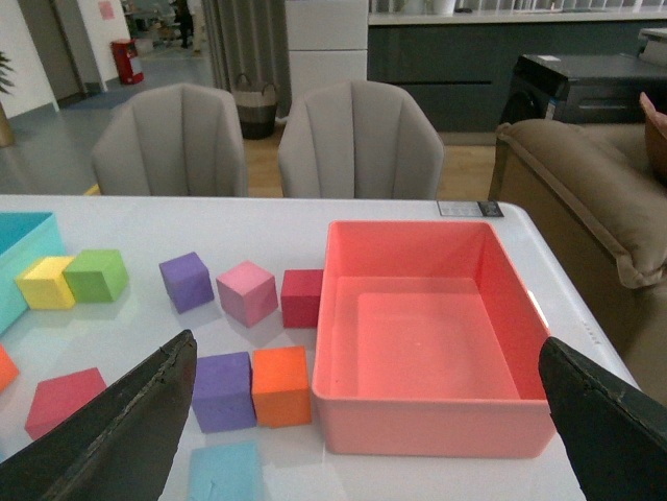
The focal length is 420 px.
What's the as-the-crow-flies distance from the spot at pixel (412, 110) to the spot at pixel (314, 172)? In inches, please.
12.2 in.
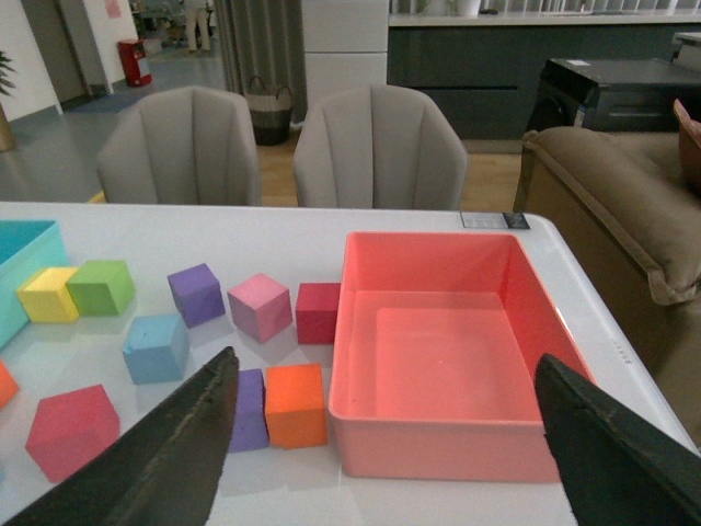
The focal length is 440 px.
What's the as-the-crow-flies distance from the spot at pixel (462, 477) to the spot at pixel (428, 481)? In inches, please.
1.3 in.
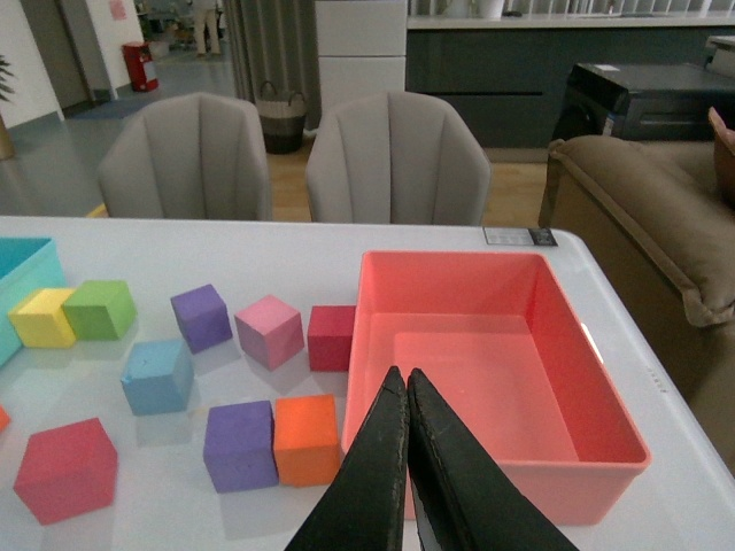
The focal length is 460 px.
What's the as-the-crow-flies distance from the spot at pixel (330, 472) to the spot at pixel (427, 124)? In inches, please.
34.7 in.
